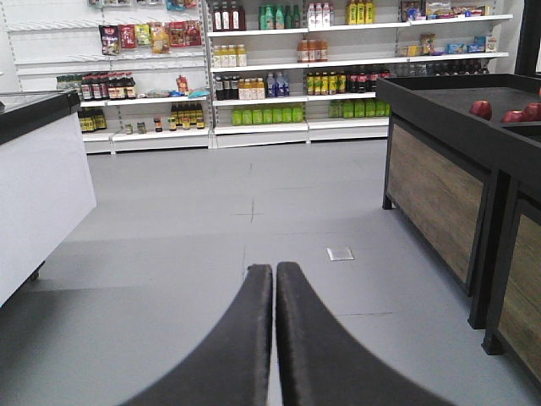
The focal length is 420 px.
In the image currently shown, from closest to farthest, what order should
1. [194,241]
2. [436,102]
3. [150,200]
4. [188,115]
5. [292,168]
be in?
[436,102]
[194,241]
[150,200]
[292,168]
[188,115]

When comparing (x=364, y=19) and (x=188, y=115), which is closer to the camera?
(x=364, y=19)

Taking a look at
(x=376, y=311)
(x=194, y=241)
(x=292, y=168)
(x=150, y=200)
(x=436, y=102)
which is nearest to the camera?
(x=436, y=102)

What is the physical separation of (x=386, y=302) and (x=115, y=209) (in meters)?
1.82

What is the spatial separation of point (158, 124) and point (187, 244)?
2.11 metres

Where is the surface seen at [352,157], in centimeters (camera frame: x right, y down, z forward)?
(69.6, -26.4, 349.4)

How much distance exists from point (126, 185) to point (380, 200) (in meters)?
1.83

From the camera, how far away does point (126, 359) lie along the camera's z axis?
1446mm

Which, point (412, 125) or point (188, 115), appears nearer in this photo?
point (412, 125)

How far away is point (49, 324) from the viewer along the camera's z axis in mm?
1644

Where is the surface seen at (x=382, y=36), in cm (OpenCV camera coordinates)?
(109.3, -146.6, 404.4)

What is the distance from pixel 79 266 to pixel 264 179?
4.770ft

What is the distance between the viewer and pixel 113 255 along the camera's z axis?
6.982 feet

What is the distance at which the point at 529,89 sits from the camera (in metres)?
2.05

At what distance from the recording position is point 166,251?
84.64 inches

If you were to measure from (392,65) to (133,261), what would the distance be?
314.8 cm

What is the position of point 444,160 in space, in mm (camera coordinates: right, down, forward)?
(686, -114, 1645)

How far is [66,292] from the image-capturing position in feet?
6.05

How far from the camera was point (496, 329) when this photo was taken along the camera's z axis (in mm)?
1304

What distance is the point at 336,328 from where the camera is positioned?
0.09 meters

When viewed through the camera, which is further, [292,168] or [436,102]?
[292,168]

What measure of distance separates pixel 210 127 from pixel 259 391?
4.16 meters

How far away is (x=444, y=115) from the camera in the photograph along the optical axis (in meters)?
1.45
